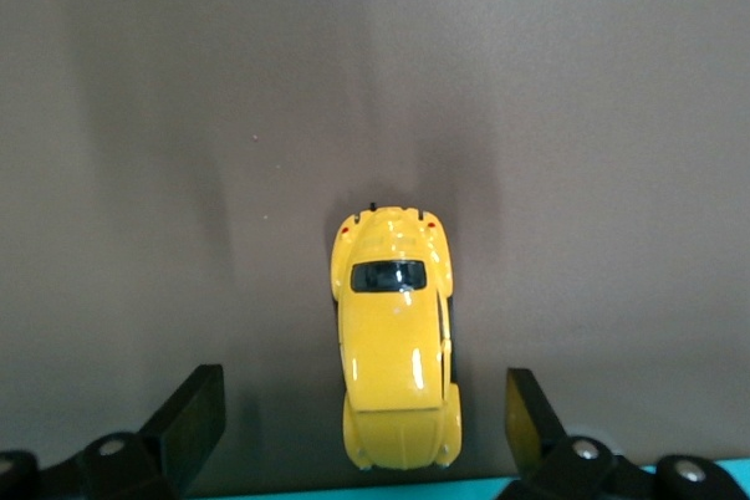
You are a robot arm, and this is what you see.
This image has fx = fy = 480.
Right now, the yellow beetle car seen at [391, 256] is 1.7 in from the gripper tips.
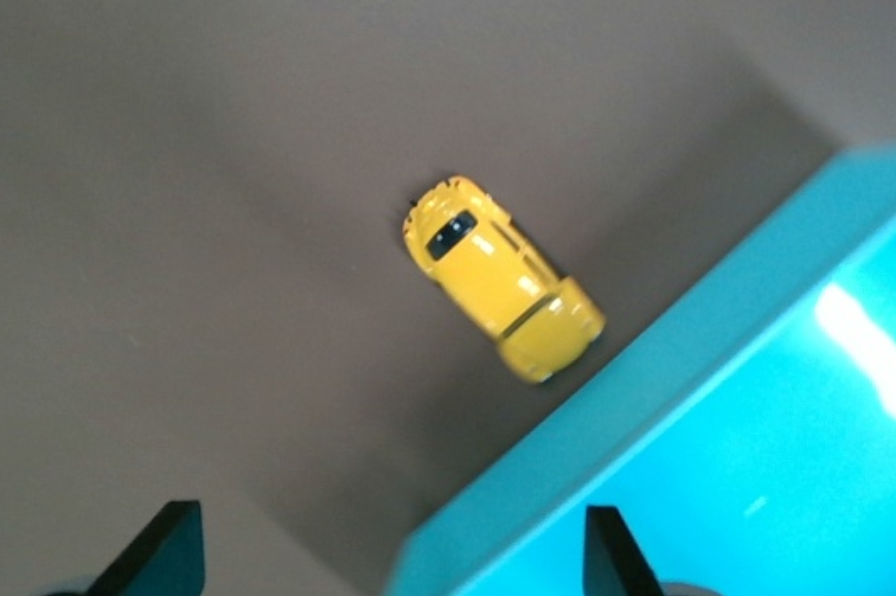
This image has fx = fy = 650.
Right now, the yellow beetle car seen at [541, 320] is 5.9 in from the gripper tips.
